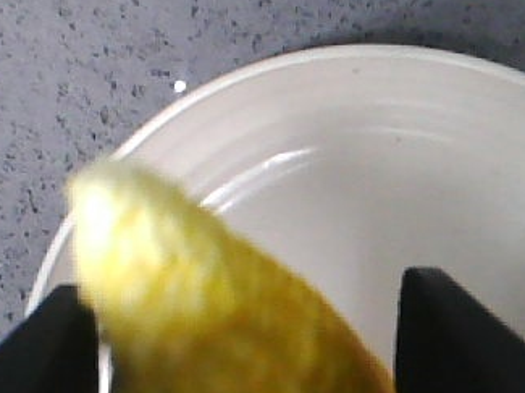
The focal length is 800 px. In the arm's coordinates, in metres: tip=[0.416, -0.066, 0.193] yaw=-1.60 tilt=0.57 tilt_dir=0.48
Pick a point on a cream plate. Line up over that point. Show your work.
Cream plate: at (370, 162)
Where the gripper would land: (249, 328)
Offset right in the picture: about 0.006 m
Offset up in the picture: about 0.032 m
Picture right, in the arm's axes = (cos(yaw), sin(yaw)) = (cos(-1.60), sin(-1.60)) = (-0.029, -1.000)
Picture up, in the arm's axes = (-sin(yaw), cos(yaw)) = (1.000, -0.029)
Move = offset right * picture right + offset up * picture up = 0.006 * (-0.029, -1.000) + 0.032 * (1.000, -0.029) = (0.032, -0.007) m
Goal = tip + move = (0.416, -0.066) + (0.032, -0.007) = (0.448, -0.073) m
Length of the move = sqrt(0.032^2 + (-0.007)^2) = 0.033 m
Lined up already (within 0.02 m)? 0.033 >= 0.02, so no
